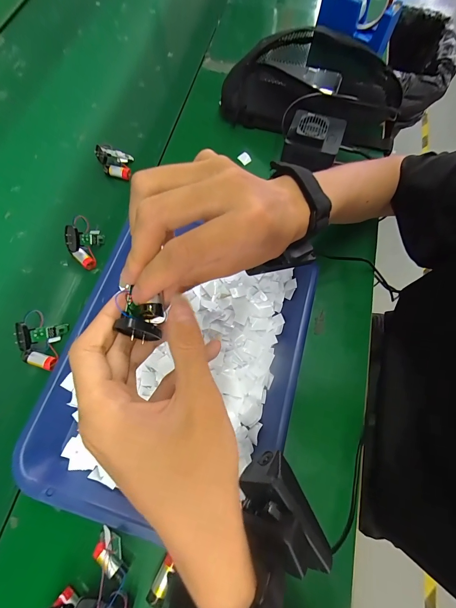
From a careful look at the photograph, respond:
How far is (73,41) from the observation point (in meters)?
0.53

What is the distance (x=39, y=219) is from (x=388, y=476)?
21.36 inches

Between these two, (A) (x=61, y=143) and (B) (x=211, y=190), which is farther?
(A) (x=61, y=143)

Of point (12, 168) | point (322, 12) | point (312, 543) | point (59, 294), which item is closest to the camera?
point (312, 543)

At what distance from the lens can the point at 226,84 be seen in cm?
43.1

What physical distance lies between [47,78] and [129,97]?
0.15 m

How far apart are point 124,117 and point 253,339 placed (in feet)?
1.45

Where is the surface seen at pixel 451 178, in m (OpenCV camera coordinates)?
(0.212, -0.119, 0.261)

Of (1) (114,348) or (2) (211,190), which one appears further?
(1) (114,348)

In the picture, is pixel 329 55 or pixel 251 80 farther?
pixel 329 55

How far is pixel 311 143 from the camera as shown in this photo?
385 mm

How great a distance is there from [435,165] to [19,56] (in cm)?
71.8

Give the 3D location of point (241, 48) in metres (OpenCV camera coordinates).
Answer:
(0.025, -0.488, 0.525)

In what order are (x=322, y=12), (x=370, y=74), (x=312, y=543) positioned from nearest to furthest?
1. (x=312, y=543)
2. (x=370, y=74)
3. (x=322, y=12)

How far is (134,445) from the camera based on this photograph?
4.91 inches

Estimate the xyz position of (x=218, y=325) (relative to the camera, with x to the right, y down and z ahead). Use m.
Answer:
(-0.011, 0.025, 0.330)

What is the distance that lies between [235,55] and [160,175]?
0.58m

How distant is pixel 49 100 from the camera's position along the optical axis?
19.13 inches

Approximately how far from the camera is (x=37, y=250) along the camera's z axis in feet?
1.25

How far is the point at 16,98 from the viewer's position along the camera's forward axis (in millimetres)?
475

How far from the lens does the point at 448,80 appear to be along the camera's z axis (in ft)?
2.75

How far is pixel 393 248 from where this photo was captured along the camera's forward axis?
0.48 m

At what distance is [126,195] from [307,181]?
0.31 metres
